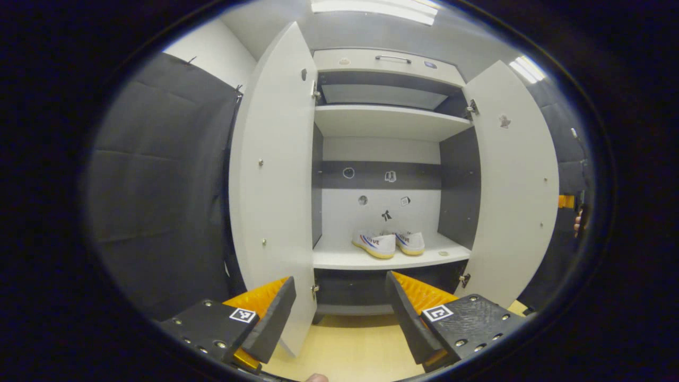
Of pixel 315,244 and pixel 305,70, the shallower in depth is pixel 305,70.
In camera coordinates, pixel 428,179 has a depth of 66.8 cm.
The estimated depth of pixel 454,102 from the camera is 44.4 cm.
